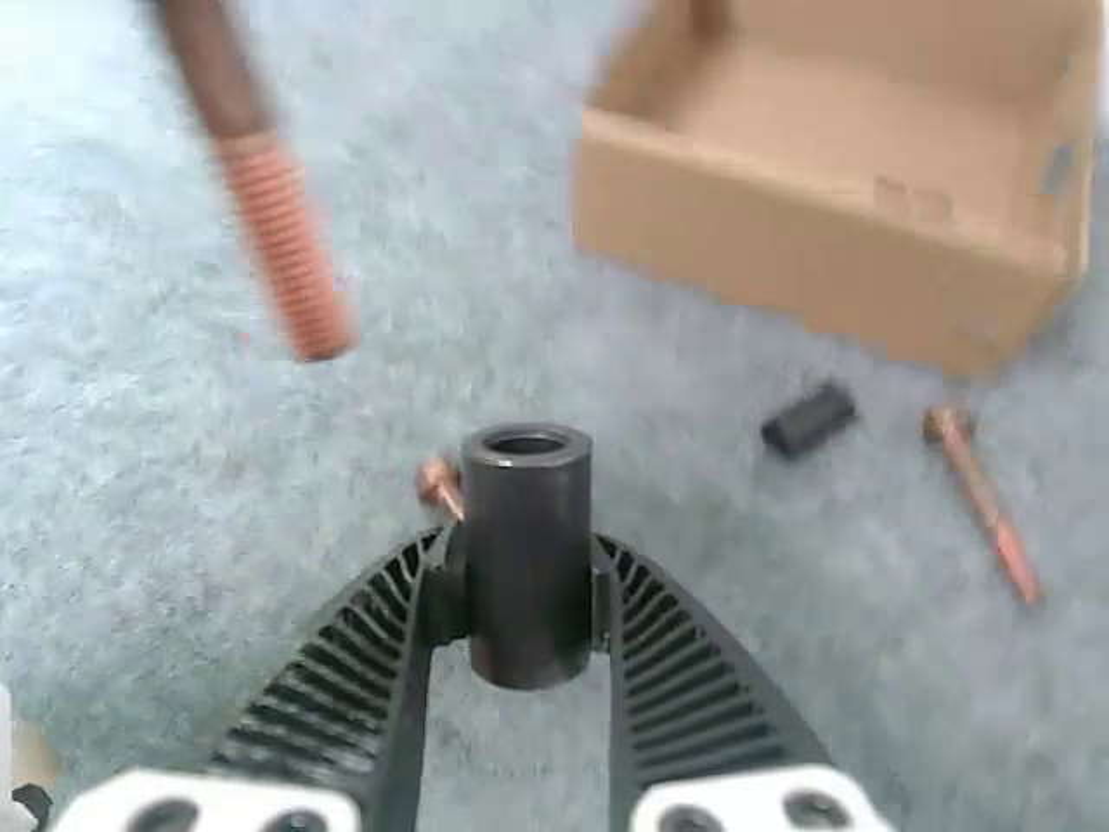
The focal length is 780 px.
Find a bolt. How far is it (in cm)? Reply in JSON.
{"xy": [948, 425], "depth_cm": 29.9}
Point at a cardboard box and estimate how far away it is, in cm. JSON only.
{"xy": [869, 169], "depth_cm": 39.1}
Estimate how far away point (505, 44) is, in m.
0.445
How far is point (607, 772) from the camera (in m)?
0.245
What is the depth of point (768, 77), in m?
0.428
